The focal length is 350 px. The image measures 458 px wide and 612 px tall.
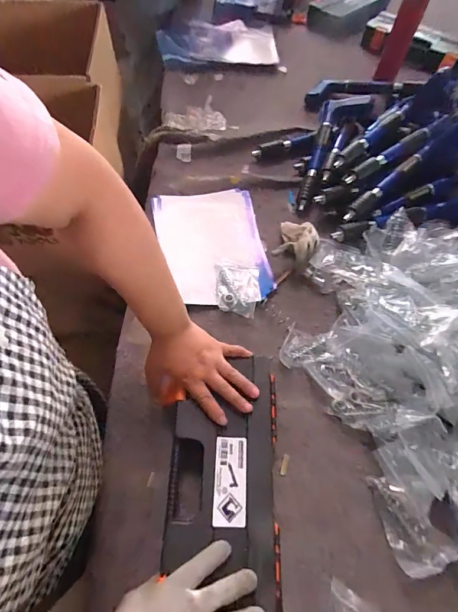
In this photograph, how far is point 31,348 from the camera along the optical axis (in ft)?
0.780

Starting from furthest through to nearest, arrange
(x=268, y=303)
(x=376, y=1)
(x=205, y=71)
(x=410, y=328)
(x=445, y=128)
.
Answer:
(x=376, y=1) → (x=205, y=71) → (x=445, y=128) → (x=268, y=303) → (x=410, y=328)

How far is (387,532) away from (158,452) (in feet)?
1.080

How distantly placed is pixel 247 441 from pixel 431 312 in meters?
0.335

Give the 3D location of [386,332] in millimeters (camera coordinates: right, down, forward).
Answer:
(242, 41, 537)

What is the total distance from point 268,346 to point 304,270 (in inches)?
6.80

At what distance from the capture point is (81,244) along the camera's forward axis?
39.1cm

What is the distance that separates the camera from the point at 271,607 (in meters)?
0.394

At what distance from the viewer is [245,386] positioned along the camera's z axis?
1.632 feet

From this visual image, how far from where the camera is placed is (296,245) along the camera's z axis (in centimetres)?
64.8

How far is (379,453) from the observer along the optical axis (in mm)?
488

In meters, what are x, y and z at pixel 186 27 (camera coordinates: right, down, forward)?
(-0.147, -0.964, 1.194)

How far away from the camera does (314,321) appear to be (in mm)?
626

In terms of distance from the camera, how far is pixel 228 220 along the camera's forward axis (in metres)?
0.718

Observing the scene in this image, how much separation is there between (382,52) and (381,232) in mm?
754

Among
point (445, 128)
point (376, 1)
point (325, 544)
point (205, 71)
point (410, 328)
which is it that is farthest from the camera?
point (376, 1)

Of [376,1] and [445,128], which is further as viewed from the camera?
[376,1]

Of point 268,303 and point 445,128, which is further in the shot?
point 445,128

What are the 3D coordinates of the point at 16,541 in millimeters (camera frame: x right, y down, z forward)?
(-131, 144, 223)

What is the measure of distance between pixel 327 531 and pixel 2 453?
447mm

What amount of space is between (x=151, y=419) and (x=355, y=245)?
1.617 feet

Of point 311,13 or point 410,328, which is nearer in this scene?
point 410,328

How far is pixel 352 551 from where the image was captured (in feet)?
1.532
